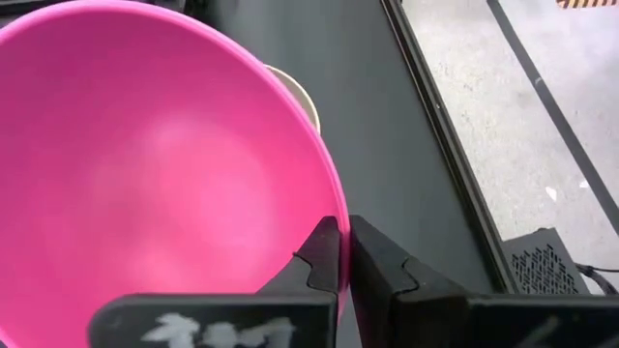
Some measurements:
1. What is the distance between the surface at (237,276) and the surface at (477,198), measured point to point in centimeters?
approximately 42.4 cm
2. Camera distance of the surface at (103,268) in centimeters?
approximately 14.5 cm
3. Range to the surface at (237,276) in centimeters?
approximately 14.5 cm
4. How far would I have to move to get from the surface at (103,268) to the surface at (173,33) in a straight line in centimeters?
approximately 11.3 cm
5. i need the depth for the surface at (477,198)
[centimeters]
approximately 46.2 cm
6. Find the distance between the surface at (120,192) and the camera. [centimeters]
approximately 14.7 cm
